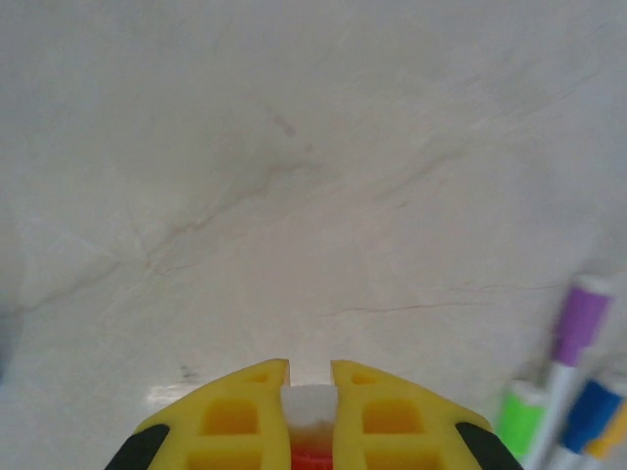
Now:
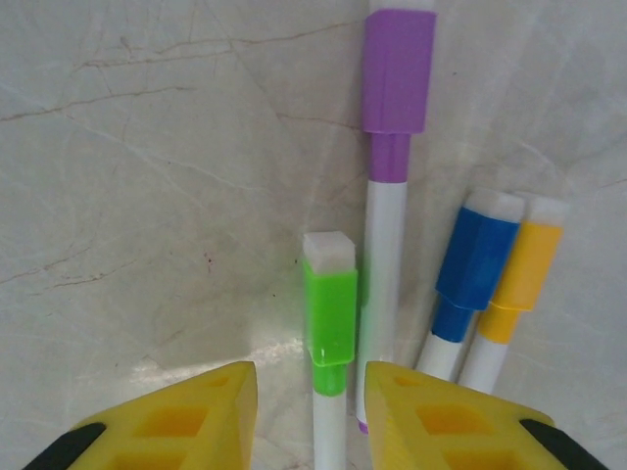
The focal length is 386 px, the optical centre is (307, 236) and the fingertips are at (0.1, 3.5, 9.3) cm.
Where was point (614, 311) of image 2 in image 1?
out of view
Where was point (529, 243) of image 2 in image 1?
out of view
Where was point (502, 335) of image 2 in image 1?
[599, 454]
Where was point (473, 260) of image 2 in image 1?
[597, 412]
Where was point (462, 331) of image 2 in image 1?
[579, 447]
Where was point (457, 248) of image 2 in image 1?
[587, 401]
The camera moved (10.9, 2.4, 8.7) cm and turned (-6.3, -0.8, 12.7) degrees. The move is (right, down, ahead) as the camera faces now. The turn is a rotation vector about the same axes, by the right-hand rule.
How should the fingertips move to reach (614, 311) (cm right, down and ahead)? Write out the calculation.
Same point in image 1: out of view, so can't triangulate
Estimated depth ≈ 12.6 cm
Right of the camera ≈ 10.2 cm
Down from the camera ≈ 2.5 cm
From the fingertips = (right, down, depth) − fingertips = (10.2, 2.5, 12.6) − (0.1, 3.5, 9.3) = (10.1, -1.0, 3.3) cm
Between the fingers? no
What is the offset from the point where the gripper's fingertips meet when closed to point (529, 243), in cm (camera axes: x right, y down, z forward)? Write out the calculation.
Same point in image 1: out of view, so can't triangulate
Estimated depth ≈ 9.8 cm
Right of the camera = (x − centre x) × depth ÷ focal length = (529 − 307) × 9.8 ÷ 386 = 5.6 cm
Down from the camera = (y − centre y) × depth ÷ focal length = (243 − 236) × 9.8 ÷ 386 = 0.2 cm
From the fingertips = (right, down, depth) − fingertips = (5.6, 0.2, 9.8) − (0.1, 3.5, 9.3) = (5.5, -3.3, 0.5) cm
Between the fingers? no
